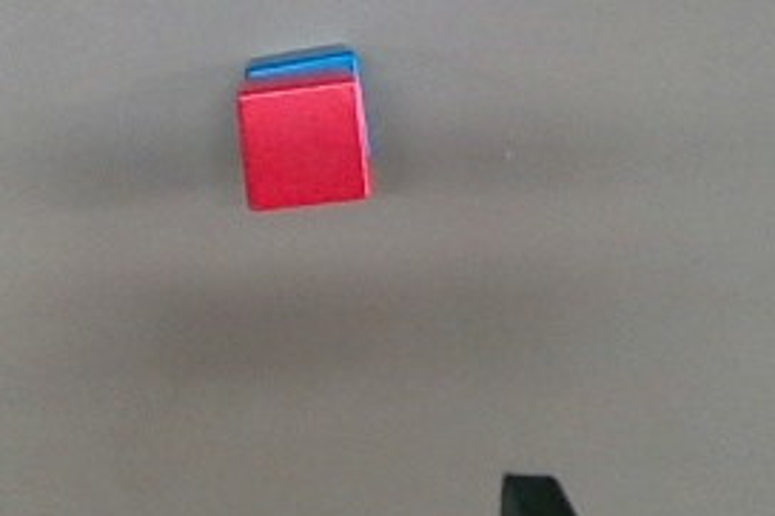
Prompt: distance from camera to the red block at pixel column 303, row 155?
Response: That's 0.444 m.

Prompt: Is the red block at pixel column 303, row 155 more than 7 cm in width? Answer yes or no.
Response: no

